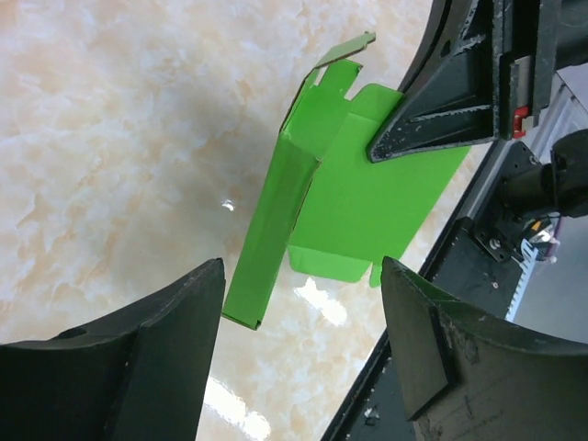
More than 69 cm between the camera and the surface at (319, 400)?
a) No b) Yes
a
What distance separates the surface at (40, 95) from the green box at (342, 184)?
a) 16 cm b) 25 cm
b
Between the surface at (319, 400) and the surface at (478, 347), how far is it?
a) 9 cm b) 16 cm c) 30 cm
c
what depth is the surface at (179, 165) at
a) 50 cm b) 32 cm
b
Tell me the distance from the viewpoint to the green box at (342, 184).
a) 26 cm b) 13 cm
a
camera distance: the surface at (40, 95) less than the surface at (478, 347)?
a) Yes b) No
b
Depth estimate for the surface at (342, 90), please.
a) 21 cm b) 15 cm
a
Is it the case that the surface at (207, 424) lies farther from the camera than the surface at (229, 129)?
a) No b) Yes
a
